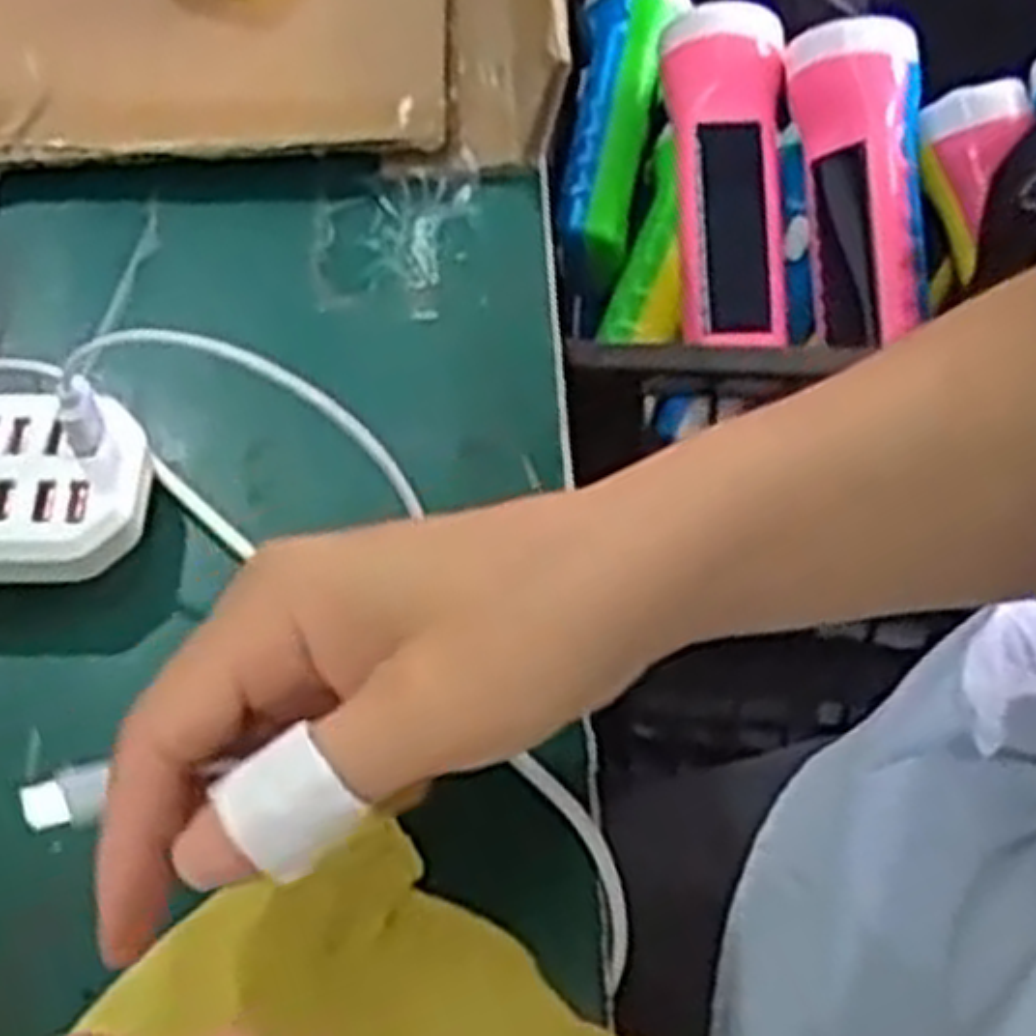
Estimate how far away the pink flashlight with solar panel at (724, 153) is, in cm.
64.8
